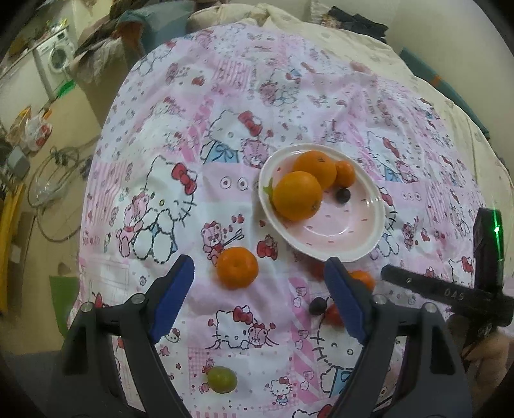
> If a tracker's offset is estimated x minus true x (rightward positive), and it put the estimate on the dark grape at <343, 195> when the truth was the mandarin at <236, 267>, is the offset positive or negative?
Positive.
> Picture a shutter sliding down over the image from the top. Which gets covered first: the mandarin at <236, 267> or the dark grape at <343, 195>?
The dark grape.
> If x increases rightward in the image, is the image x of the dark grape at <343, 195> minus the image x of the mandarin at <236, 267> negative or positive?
Positive.
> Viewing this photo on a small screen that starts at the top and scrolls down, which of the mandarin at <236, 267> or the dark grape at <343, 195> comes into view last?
The mandarin.
